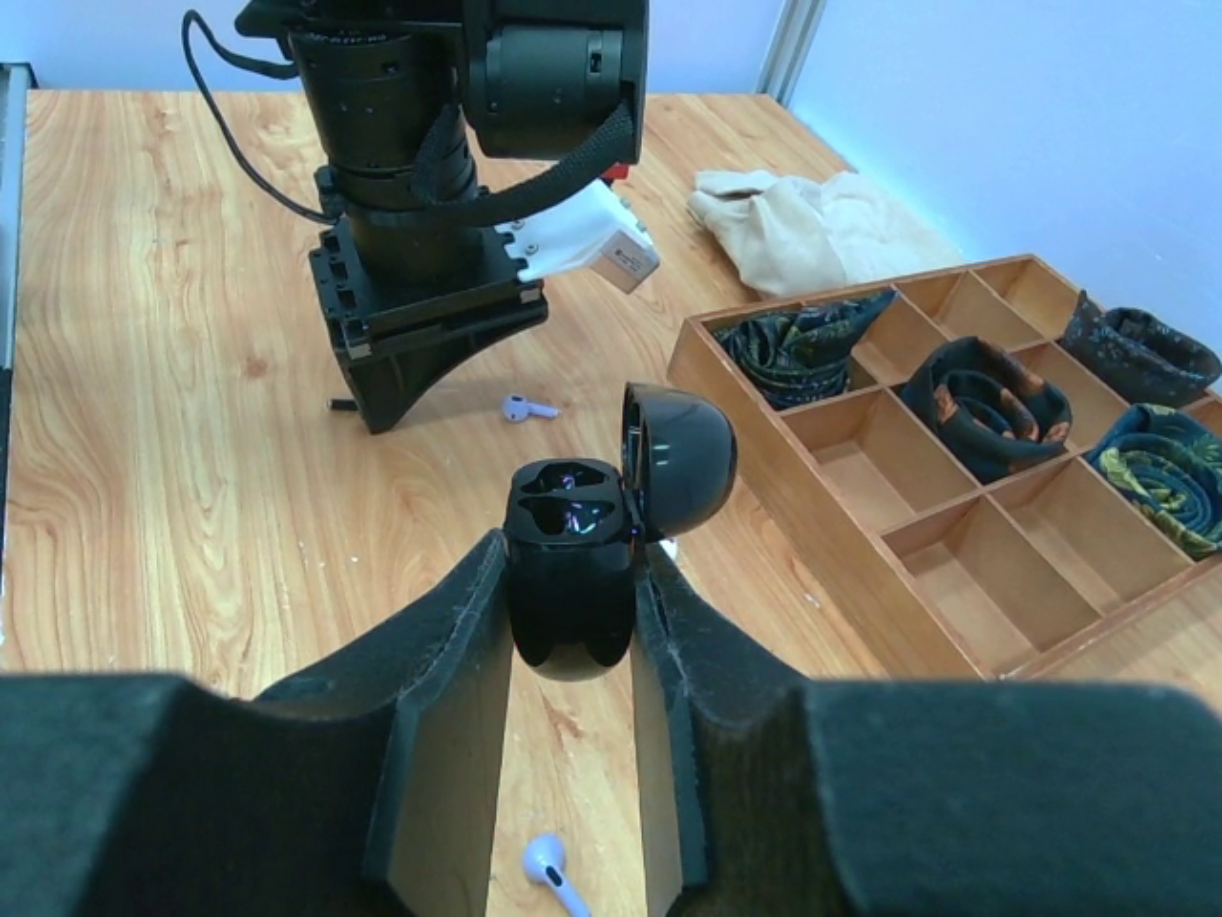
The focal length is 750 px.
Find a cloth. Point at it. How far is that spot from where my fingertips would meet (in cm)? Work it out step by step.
Where the fingertips would meet: at (573, 551), depth ≈ 14.9 cm
Cloth: at (1003, 421), depth ≈ 44.1 cm
Ahead = object depth - fingertip depth = 44.1 - 14.9 = 29.2 cm
Right of the fingertips ≈ 24.4 cm
Down from the fingertips ≈ -3.9 cm
Straight-line distance = √(ahead² + right² + down²) = √(29.2² + 24.4² + (-3.9)²) = 38.3 cm
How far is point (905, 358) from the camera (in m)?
0.522
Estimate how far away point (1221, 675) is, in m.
0.407
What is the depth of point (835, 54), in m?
0.790
